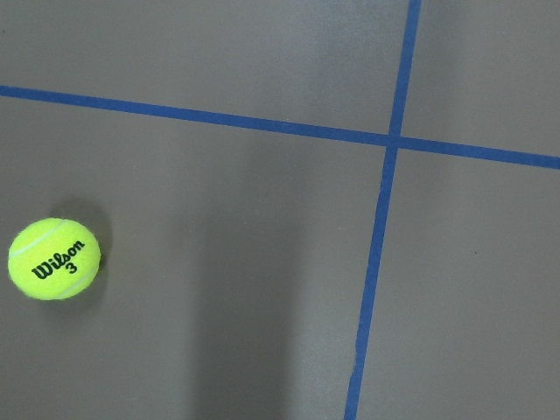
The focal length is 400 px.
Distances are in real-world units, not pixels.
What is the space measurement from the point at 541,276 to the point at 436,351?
0.108 meters

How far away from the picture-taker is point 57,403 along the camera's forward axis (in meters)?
0.377

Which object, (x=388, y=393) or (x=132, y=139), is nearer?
(x=388, y=393)

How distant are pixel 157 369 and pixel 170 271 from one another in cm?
9.0

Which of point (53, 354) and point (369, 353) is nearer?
point (369, 353)

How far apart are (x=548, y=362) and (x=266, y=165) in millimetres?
290

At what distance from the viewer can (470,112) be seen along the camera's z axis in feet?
1.127

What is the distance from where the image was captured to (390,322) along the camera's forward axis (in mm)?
348

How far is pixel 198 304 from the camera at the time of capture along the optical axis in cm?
36.5

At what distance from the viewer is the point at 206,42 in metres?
0.369

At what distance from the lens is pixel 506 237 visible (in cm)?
34.0

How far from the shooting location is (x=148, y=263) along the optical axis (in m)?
0.371

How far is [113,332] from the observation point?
1.223 feet

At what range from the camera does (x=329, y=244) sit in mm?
355

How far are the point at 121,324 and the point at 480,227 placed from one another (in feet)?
1.085

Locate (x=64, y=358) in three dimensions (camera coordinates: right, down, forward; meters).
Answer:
(-0.202, 0.140, 0.377)

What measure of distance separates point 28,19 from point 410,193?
0.396 meters

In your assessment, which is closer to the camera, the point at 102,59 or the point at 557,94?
the point at 557,94

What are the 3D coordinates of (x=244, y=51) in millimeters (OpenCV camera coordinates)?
(-32, -142, 365)

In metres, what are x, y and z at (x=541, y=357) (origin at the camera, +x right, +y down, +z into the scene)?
(0.218, 0.124, 0.335)

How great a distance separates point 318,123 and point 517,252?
0.659ft
